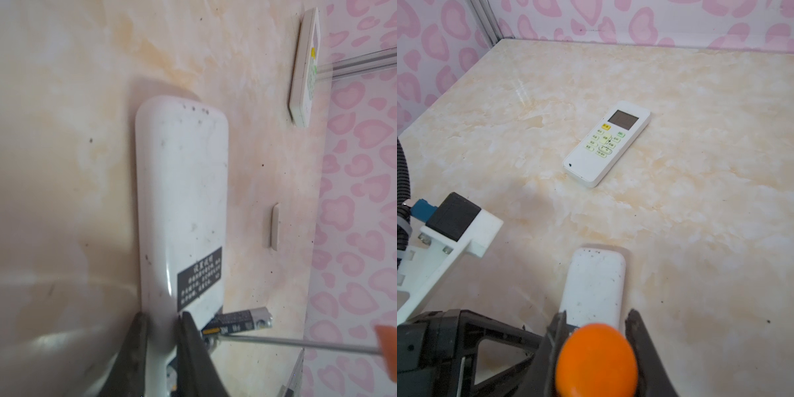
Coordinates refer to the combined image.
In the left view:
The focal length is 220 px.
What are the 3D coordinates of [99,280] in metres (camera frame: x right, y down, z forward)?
(-0.037, 0.029, 0.078)

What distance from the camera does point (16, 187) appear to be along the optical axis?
52 mm

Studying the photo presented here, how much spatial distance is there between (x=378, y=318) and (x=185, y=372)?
0.745 meters

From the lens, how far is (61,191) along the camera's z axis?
6.3cm

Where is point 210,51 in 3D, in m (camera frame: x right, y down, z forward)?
(0.006, -0.080, 0.132)

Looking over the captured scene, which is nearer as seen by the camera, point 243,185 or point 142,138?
point 142,138

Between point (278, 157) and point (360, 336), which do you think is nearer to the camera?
point (278, 157)

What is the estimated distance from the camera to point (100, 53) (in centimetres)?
7.1

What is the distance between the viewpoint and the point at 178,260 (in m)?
0.088

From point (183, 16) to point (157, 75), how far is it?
36 mm

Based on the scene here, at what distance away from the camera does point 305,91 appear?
0.286m

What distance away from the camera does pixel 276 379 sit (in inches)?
15.22

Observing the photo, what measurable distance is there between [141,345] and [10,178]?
63 millimetres

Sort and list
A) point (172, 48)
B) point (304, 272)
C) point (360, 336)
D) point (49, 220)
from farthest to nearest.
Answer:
point (360, 336), point (304, 272), point (172, 48), point (49, 220)

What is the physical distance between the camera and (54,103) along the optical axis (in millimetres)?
59

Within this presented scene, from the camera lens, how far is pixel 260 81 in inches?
8.14

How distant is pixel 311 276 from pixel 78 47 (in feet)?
2.539
